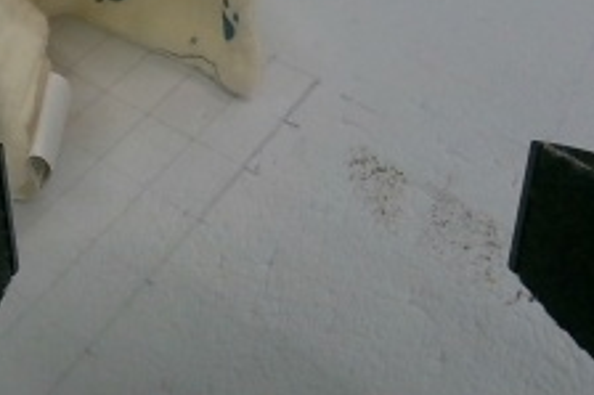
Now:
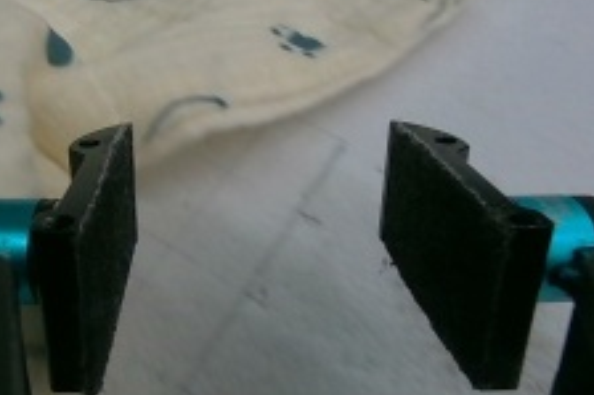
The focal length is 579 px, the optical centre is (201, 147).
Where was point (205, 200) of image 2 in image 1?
[214, 109]
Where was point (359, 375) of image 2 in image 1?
[315, 209]
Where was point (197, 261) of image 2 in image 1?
[207, 144]
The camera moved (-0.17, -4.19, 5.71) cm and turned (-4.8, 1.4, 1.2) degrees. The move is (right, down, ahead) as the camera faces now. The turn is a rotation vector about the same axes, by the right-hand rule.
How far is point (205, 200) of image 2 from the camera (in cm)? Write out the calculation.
In image 1: (214, 109)
Lens distortion: small
Corrected for the turn = (214, 109) rotated by (4.8, -1.4, -1.2) degrees = (199, 60)
Disparity in y = 60 - 200 = -140 px
Pixels from centre = 60 - 147 = -87 px
Depth = (focal length * move down - pixels from centre * move ahead) / disparity = (579 * (-4.19) - (-87) * 5.71) / (-140) = (-2426.01 - (-496.77)) / (-140) = -1929.24 / (-140) = 13.8 cm
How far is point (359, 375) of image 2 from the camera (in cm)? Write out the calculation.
In image 1: (315, 209)
Lens distortion: small
Corrected for the turn = (315, 209) rotated by (4.8, -1.4, -1.2) degrees = (301, 158)
Disparity in y = 158 - 375 = -217 px
Pixels from centre = 158 - 147 = 11 px
Depth = (focal length * move down - pixels from centre * move ahead) / disparity = (579 * (-4.19) - 11 * 5.71) / (-217) = (-2426.01 - 62.81) / (-217) = -2488.82 / (-217) = 11.5 cm
